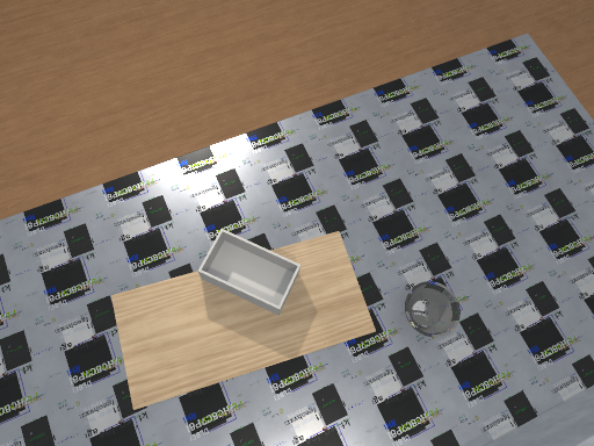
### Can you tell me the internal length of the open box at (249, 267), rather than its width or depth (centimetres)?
about 14.8 cm

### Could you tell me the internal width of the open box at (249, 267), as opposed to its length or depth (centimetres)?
about 7.9 cm

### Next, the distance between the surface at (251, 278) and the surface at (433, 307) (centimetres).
about 34.0 cm

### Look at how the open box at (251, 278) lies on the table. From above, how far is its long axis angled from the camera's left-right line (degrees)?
about 25 degrees

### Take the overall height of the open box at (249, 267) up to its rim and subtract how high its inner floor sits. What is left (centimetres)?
about 4.9 cm

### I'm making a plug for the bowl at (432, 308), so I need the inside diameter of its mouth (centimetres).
about 8.9 cm

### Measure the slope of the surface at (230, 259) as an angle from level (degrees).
about 0 degrees

